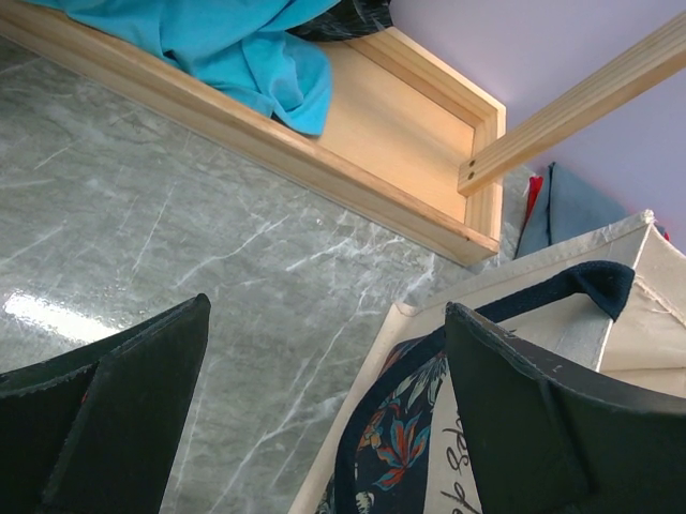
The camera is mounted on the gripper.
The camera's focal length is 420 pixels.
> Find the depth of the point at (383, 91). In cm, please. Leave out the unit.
53.4
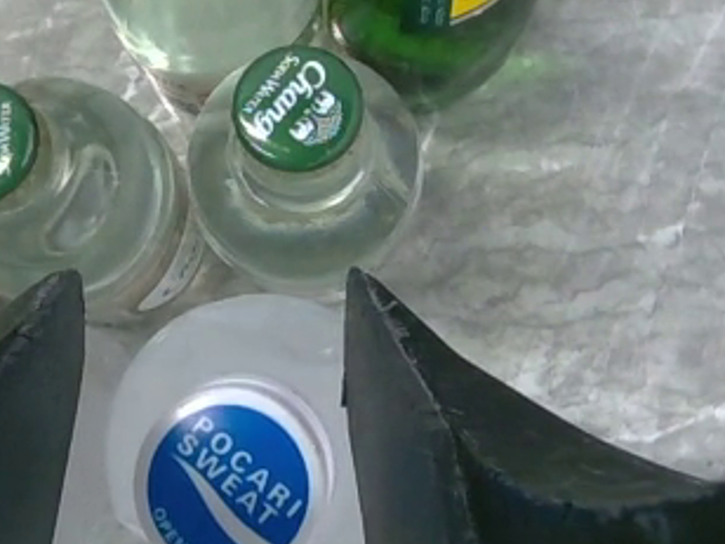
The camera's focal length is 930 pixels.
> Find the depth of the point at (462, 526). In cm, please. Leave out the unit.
7.1
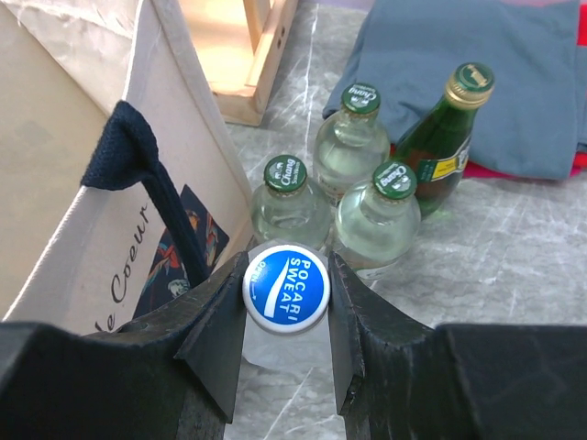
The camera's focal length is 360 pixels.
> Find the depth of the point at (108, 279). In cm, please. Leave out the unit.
17.0
